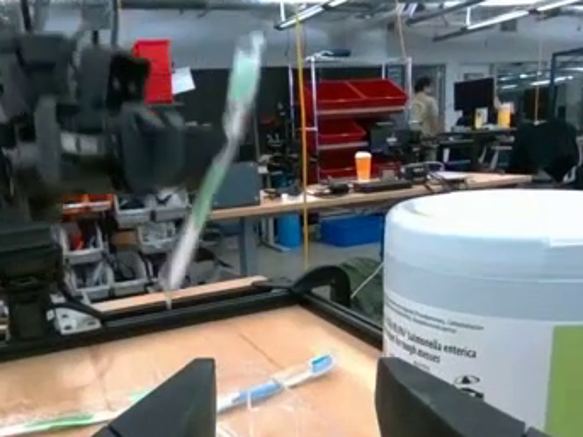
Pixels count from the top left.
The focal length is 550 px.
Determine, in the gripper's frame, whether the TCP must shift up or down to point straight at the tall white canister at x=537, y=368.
down
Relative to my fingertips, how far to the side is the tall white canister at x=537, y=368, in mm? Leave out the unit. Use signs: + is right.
90
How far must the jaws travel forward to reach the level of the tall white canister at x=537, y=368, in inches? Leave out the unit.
2.7
